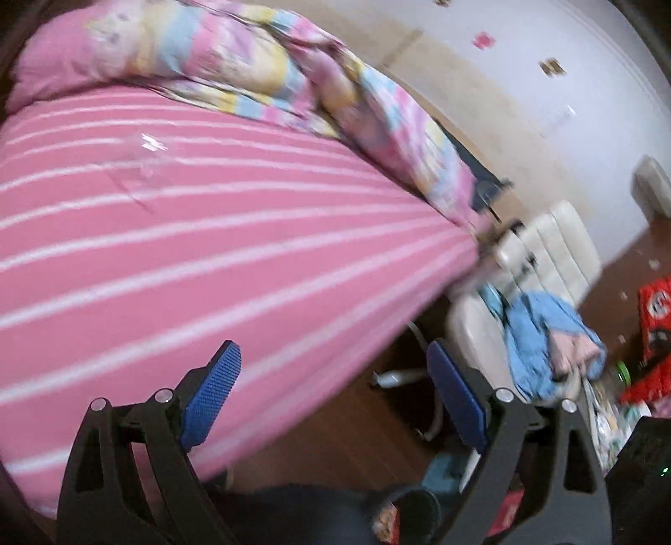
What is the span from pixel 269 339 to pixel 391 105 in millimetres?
714

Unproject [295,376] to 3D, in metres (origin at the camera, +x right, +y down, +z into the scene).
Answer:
(-0.045, 0.122, 0.286)

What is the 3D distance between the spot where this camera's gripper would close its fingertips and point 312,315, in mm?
197

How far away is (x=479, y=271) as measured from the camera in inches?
28.10

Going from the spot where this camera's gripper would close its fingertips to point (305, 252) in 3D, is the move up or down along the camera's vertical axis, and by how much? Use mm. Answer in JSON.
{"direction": "up", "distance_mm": 64}

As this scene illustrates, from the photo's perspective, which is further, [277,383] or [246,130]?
[246,130]

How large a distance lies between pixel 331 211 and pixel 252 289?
10.07 inches

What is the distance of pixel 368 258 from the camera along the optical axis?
1.527 ft

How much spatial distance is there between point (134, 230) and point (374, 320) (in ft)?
1.22

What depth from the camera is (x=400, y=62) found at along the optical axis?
1.44 m

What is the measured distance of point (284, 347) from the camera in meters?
0.28

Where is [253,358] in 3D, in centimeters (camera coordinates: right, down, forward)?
(-8.4, 9.0, 25.1)

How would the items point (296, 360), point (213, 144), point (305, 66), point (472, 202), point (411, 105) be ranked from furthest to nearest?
point (472, 202)
point (411, 105)
point (305, 66)
point (213, 144)
point (296, 360)

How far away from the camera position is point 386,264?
19.29 inches

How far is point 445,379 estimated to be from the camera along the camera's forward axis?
0.307 feet

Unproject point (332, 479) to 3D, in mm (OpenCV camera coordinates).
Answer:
(-3, 651, 622)

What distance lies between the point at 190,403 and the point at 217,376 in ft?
0.07

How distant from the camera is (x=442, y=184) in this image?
89.0cm

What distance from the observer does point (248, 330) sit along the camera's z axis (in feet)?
0.84

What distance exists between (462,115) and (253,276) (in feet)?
5.75

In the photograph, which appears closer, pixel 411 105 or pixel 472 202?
pixel 411 105

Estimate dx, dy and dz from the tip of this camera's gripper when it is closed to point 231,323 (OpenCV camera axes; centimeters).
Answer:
(-10.5, 1.7, 11.7)

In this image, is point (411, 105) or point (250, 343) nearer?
point (250, 343)

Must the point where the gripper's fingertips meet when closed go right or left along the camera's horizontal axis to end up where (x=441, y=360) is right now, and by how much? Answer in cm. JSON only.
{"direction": "right", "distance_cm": 4.6}

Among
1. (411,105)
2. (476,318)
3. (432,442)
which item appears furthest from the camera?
(432,442)

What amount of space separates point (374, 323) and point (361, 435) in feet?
1.98

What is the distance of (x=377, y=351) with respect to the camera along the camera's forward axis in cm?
46.3
